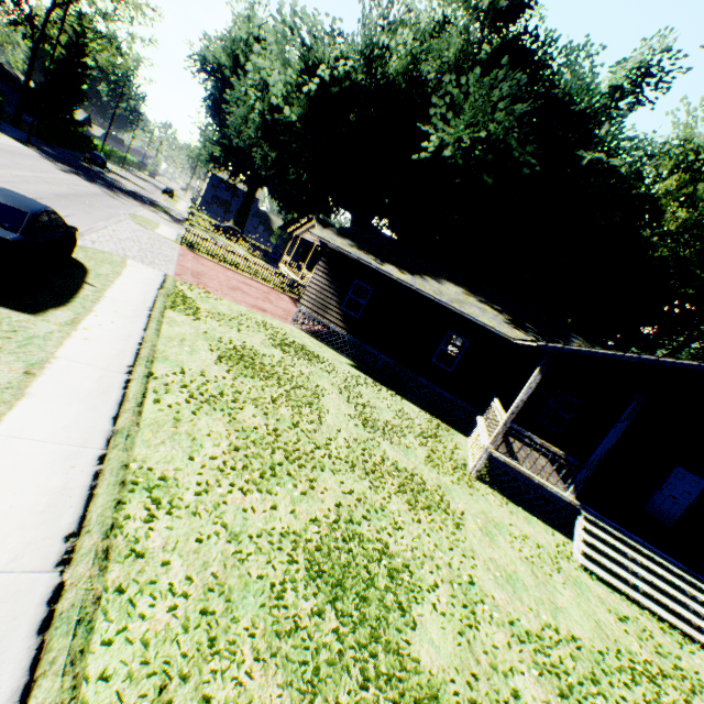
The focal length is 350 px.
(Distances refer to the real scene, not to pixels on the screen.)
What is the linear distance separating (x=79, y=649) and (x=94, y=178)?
42057 mm

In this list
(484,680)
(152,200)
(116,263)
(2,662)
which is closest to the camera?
(2,662)

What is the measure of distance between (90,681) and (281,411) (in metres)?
5.92

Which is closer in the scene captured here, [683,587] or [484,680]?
[484,680]

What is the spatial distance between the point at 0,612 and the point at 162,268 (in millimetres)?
14733

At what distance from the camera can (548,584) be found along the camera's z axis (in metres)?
7.39

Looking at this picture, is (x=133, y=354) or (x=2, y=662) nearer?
(x=2, y=662)

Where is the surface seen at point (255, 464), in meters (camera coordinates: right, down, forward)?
(-1.69, 1.98, 6.20)

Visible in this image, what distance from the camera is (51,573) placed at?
3.17m

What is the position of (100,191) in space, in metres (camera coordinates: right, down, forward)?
(-19.54, -12.44, 27.36)

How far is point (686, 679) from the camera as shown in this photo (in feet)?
22.1

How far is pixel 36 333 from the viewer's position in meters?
6.33

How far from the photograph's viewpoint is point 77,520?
370 centimetres

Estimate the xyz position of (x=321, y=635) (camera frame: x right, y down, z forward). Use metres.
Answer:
(-0.34, 3.19, 3.96)

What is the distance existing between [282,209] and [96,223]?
4510cm

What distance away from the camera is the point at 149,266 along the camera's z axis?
1422 cm

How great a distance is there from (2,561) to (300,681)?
292 centimetres

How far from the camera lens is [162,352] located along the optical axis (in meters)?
8.28

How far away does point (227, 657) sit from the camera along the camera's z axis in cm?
331

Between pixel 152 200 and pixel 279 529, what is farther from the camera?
pixel 152 200

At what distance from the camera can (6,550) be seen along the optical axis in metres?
3.16

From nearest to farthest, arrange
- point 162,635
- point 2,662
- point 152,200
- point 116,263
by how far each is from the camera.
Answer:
point 2,662 < point 162,635 < point 116,263 < point 152,200

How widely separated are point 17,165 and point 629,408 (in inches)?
1245
